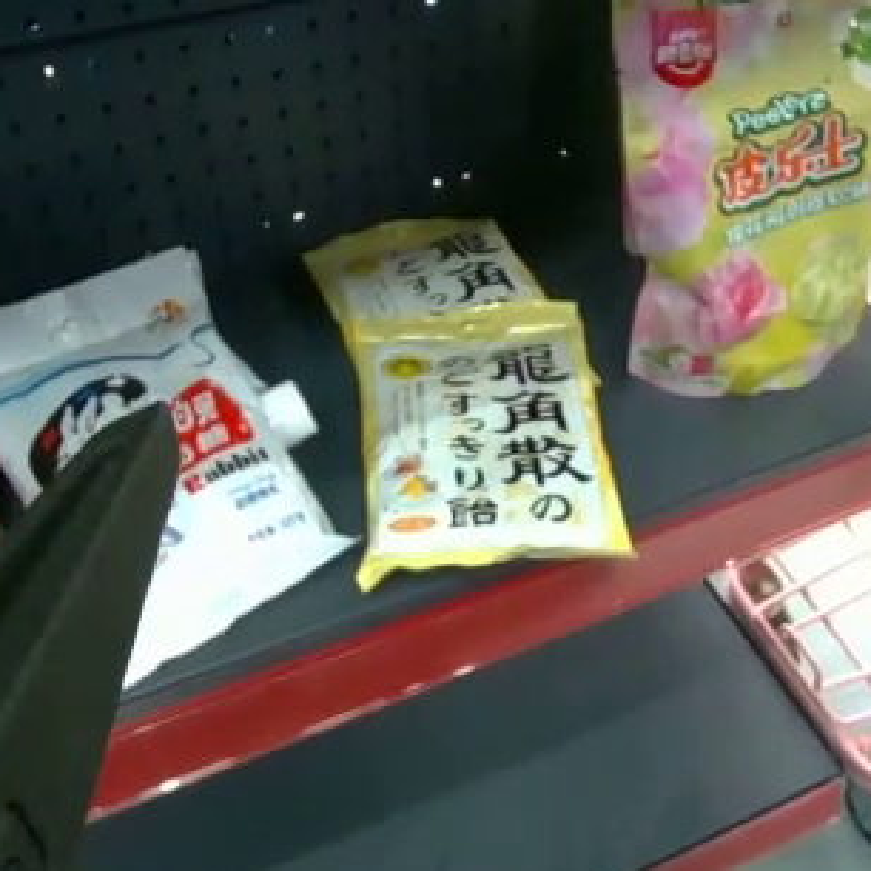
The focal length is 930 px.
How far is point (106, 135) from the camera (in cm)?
52.2
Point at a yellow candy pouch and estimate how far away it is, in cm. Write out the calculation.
Pixel: (485, 454)
Endpoints: (366, 455), (598, 424)
Apparent size = sqrt((598 - 366)**2 + (455 - 424)**2) = 234 px
Real size ~ 12.2 cm
Distance from the camera = focal length * real size / apparent size = 930 * 12.2 / 234 = 48.5 cm
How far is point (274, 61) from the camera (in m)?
0.533
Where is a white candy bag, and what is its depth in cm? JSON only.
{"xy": [55, 362], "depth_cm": 48.4}
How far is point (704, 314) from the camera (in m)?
0.504
